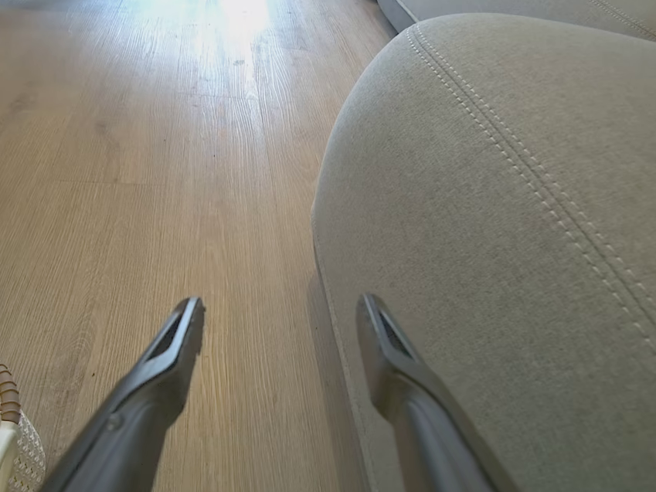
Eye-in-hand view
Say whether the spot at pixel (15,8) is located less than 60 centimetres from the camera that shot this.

Nope.

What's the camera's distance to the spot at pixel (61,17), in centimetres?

Approximately 91.3 centimetres.

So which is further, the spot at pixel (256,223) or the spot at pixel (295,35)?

The spot at pixel (295,35).

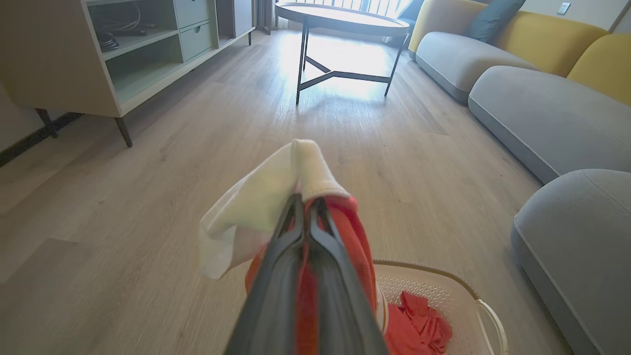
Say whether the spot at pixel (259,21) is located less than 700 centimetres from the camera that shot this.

Yep.

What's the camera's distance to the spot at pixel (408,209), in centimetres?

Approximately 87.0 centimetres.

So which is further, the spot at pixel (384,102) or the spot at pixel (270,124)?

The spot at pixel (384,102).

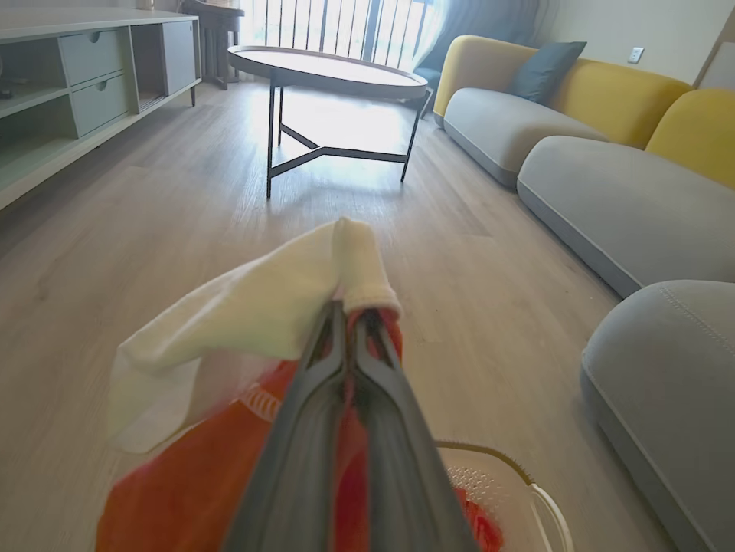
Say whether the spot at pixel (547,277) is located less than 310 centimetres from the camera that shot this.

Yep.

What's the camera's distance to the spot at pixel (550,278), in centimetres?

Approximately 129.6 centimetres.

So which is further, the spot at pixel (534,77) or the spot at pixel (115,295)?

The spot at pixel (534,77).

